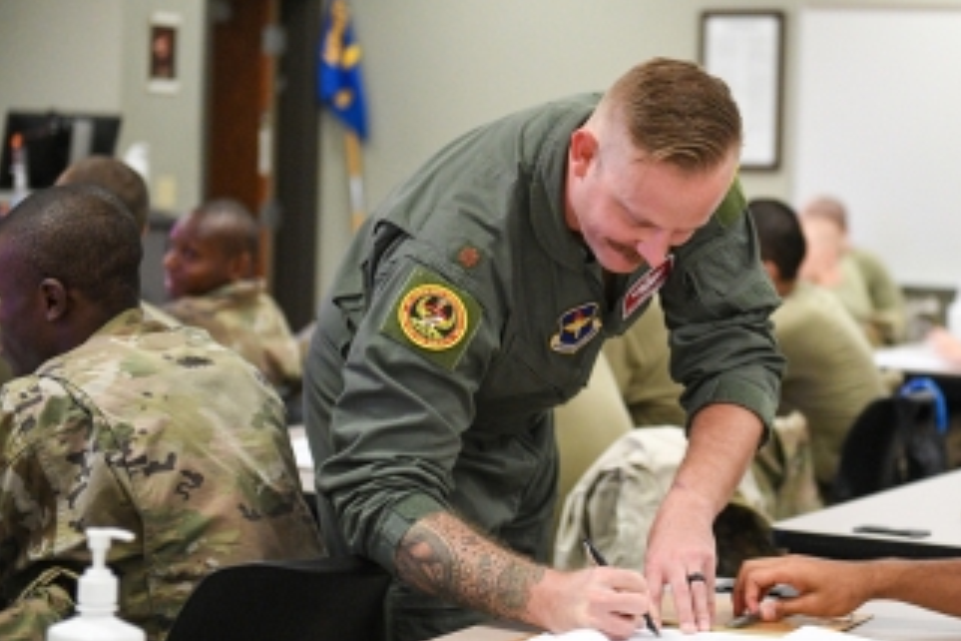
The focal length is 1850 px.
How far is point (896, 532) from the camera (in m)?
3.02
